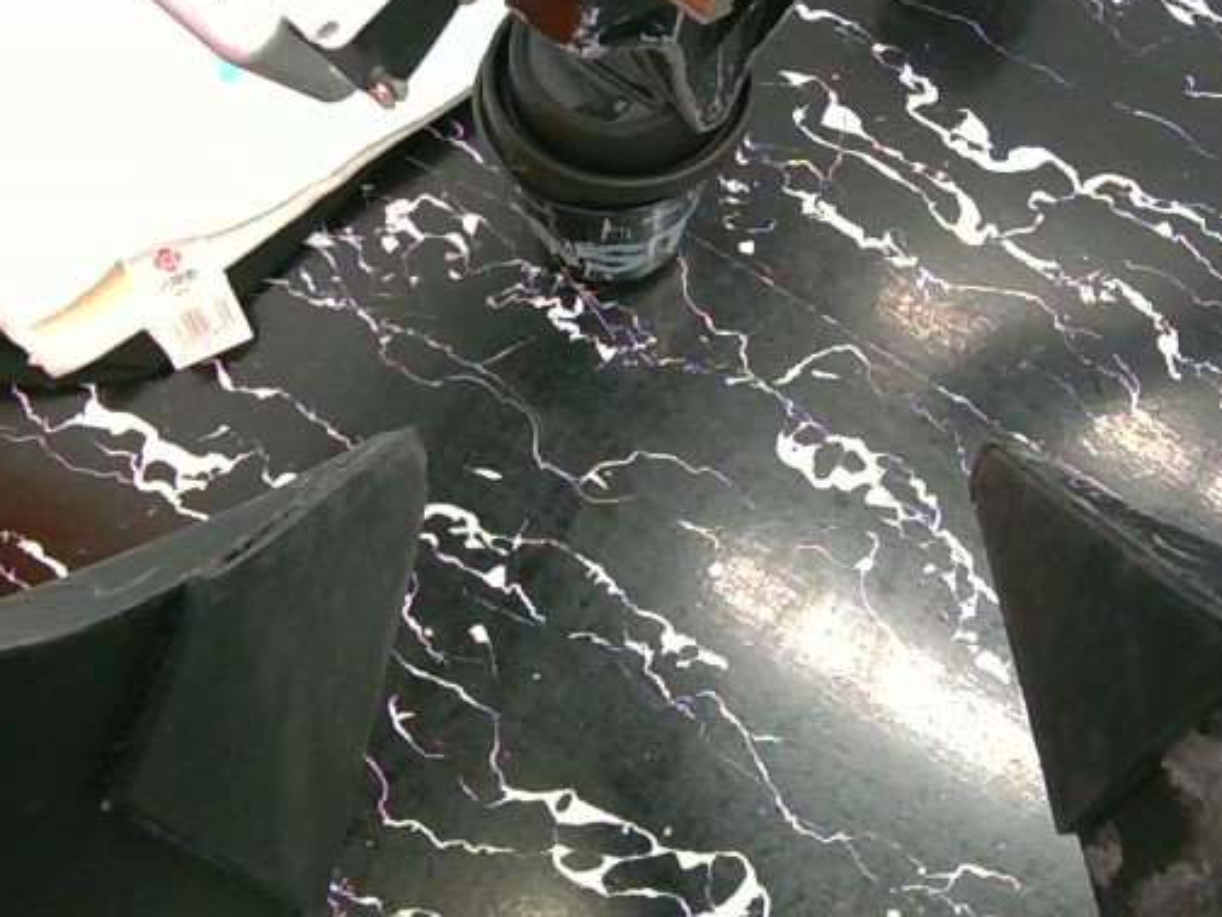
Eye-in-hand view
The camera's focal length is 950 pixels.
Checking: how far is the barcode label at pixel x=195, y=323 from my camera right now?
about 14.2 in
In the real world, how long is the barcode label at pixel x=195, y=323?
about 1.8 in
